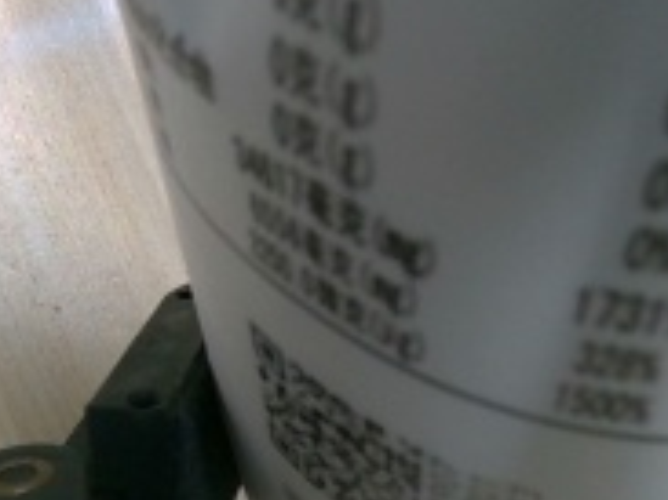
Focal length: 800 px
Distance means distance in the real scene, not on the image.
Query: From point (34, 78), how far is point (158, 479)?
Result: 4 in.
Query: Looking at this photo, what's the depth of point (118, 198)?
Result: 6 in.
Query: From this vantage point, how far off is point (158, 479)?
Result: 3 in.
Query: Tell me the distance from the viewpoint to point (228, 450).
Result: 3 in.
